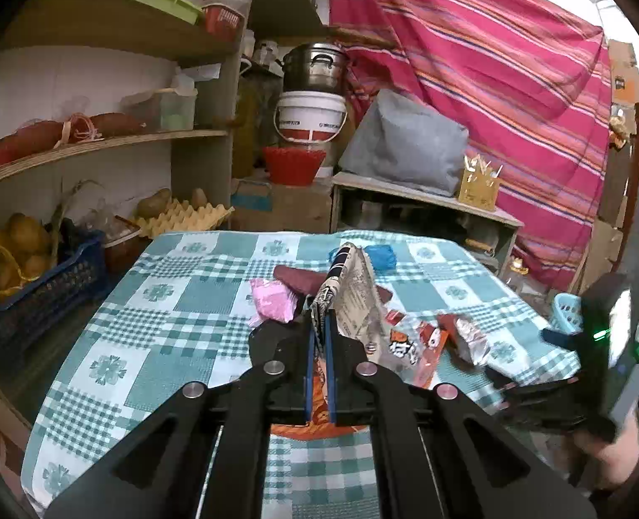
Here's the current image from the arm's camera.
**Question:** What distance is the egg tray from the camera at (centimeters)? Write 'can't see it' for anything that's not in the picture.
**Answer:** Close to 70.1 centimetres.

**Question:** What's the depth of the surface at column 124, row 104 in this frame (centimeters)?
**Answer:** About 45.4 centimetres from the camera.

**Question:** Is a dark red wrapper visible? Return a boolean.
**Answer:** True

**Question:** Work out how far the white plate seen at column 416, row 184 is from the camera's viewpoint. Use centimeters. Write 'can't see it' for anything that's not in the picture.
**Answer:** can't see it

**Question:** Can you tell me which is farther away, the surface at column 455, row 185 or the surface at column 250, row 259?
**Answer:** The surface at column 455, row 185 is further.

